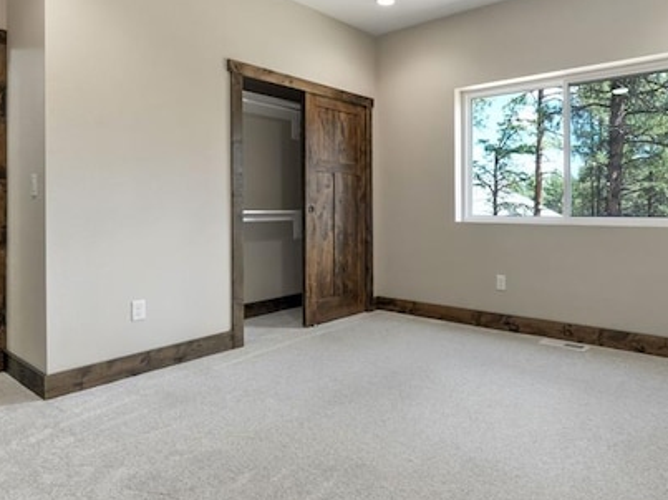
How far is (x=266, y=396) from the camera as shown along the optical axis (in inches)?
112

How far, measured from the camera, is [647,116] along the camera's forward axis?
3.33 meters

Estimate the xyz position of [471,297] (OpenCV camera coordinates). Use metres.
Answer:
(1.25, 0.42, 4.35)

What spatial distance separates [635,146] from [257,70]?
9.66ft

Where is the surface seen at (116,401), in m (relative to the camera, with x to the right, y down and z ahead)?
(-1.14, 0.80, 2.85)

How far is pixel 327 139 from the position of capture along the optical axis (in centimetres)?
452

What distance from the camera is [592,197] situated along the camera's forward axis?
363 cm

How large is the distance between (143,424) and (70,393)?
730mm

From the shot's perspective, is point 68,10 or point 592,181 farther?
point 592,181

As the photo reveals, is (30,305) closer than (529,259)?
Yes

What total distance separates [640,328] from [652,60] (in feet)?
6.37

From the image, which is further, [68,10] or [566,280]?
[566,280]

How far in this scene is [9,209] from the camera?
331cm

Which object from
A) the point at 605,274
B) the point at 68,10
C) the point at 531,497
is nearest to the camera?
the point at 531,497

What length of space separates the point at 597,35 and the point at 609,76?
0.32m

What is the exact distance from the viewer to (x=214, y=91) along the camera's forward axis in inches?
142

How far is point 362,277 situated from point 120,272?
239 centimetres

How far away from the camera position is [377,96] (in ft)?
16.2

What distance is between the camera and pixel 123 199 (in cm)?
318

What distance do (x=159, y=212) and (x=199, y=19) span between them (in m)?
1.40

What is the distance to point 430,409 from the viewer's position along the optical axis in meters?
2.55

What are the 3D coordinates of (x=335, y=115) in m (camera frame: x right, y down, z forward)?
(0.03, -1.28, 4.59)

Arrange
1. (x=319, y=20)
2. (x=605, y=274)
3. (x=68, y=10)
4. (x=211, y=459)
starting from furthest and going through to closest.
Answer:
(x=319, y=20) → (x=605, y=274) → (x=68, y=10) → (x=211, y=459)
